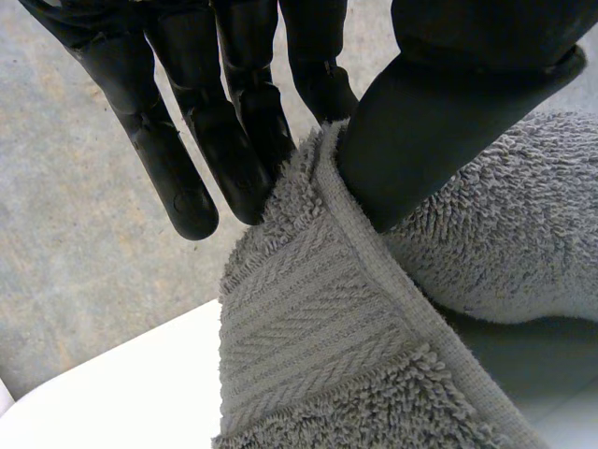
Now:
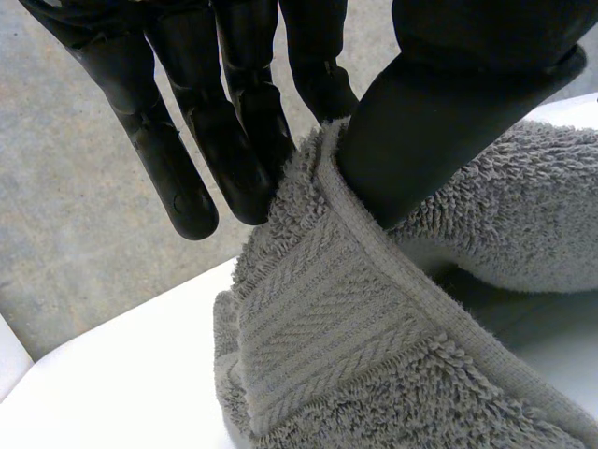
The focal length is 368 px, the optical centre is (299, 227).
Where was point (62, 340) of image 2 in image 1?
[46, 376]
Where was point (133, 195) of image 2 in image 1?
[127, 224]
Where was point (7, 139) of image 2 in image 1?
[0, 166]
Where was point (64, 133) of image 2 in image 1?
[59, 160]
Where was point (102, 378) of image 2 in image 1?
[79, 428]
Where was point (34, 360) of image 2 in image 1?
[14, 399]
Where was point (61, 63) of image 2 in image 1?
[59, 89]
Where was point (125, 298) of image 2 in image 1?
[116, 333]
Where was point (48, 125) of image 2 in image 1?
[43, 152]
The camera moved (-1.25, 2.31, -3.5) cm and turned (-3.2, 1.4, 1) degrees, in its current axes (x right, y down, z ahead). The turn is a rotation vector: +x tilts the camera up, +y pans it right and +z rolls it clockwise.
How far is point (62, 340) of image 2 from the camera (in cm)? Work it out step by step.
Same point in image 1: (46, 376)
Lens distortion: small
Corrected for the turn = (46, 376) rotated by (3.2, -1.4, -1) degrees = (41, 359)
Disparity in x = 41 - 62 = -21 px
Pixels from centre = 41 - 299 = -258 px
Depth = (focal length · move right - pixels from centre · move ahead) / disparity = (368 · (-1.25) - (-258) · (-3.5)) / (-21) = (-460 - 903) / (-21) = -1363 / (-21) = 64.9 cm
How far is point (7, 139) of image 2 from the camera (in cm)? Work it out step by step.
Same point in image 1: (0, 166)
Lens distortion: small
Corrected for the turn = (0, 166) rotated by (3.2, -1.4, -1) degrees = (-20, 149)
Disparity in x = -20 - 7 = -27 px
Pixels from centre = -20 - 299 = -319 px
Depth = (focal length · move right - pixels from centre · move ahead) / disparity = (368 · (-1.25) - (-319) · (-3.5)) / (-27) = (-460 - 1116.5) / (-27) = -1576.5 / (-27) = 58.4 cm
